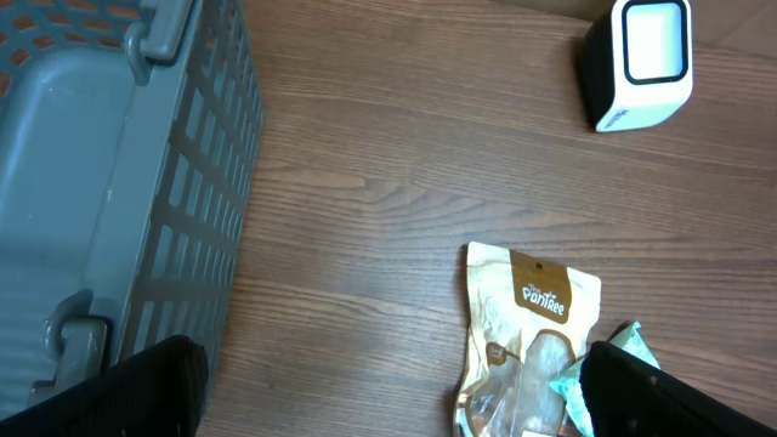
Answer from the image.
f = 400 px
the scanner at column 644, row 55 from gripper fingertips = 0.443 m
